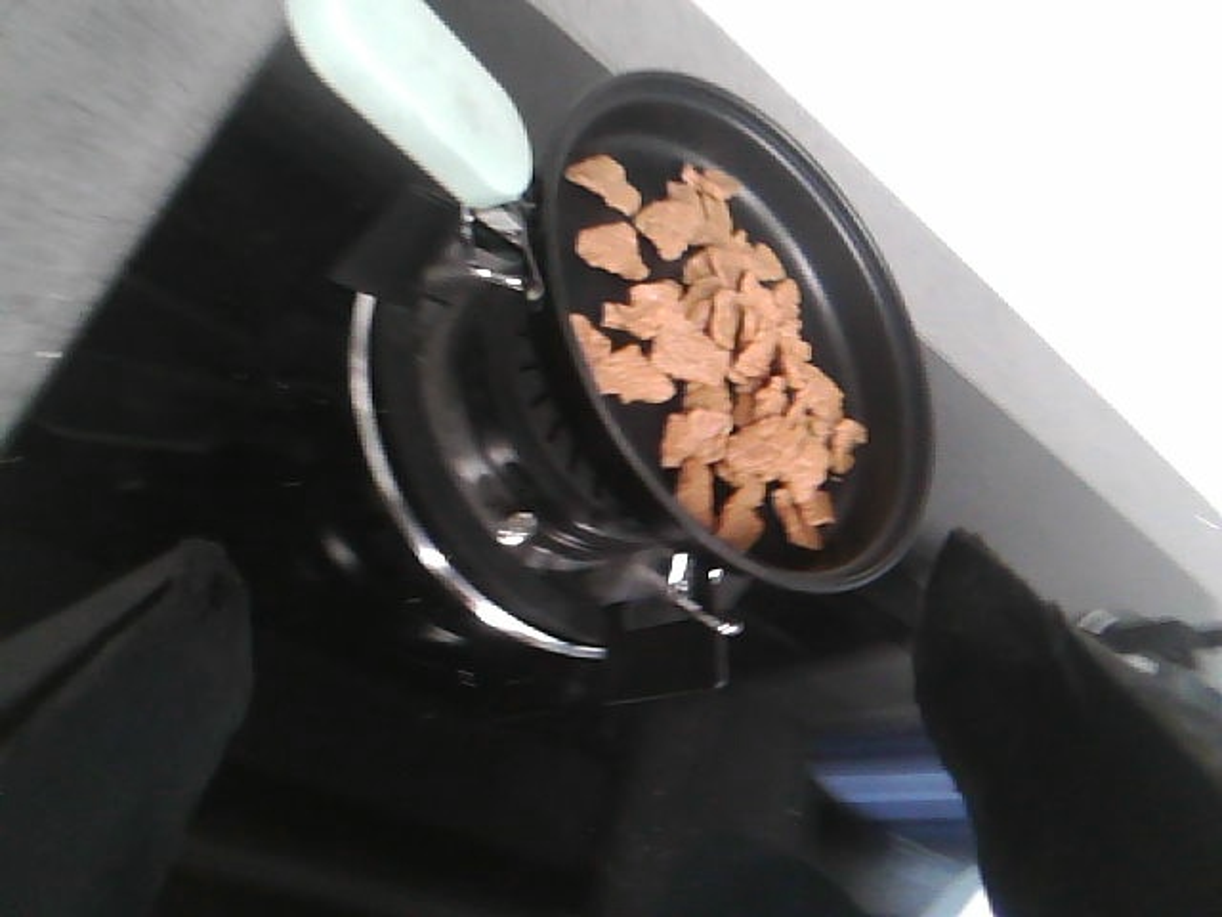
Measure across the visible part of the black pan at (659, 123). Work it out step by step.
Real size ≈ 15.8 cm
Edges: (609, 80), (861, 584)
Apparent size = √((861 − 609)² + (584 − 80)²) = 563 px
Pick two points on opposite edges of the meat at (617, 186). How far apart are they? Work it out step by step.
Real size ≈ 2.3 cm
Edges: (581, 163), (640, 201)
Apparent size = √((640 − 581)² + (201 − 163)²) = 70 px
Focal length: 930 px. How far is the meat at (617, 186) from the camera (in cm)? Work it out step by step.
Depth = focal length × real size ÷ apparent size = 930 × 2.3 ÷ 70 = 30.6 cm
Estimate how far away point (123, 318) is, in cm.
24.3
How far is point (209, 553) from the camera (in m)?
0.089
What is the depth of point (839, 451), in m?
0.308
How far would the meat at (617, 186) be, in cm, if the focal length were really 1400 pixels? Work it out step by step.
Depth = focal length × real size ÷ apparent size = 1400 × 2.3 ÷ 70 = 46.0 cm
